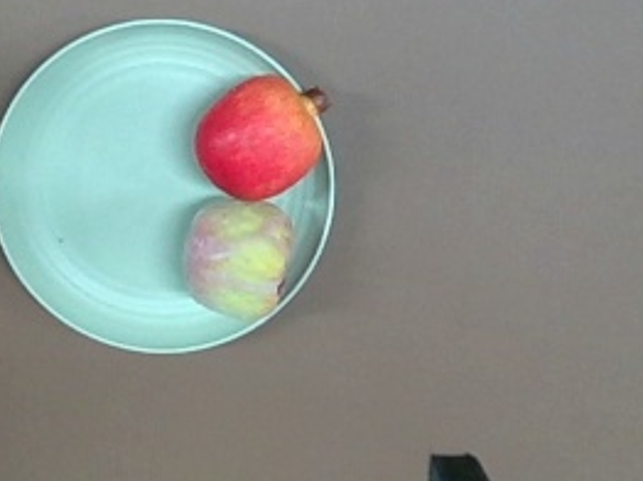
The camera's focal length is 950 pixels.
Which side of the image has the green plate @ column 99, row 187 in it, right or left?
Left.
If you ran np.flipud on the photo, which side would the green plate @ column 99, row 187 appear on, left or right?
Left.
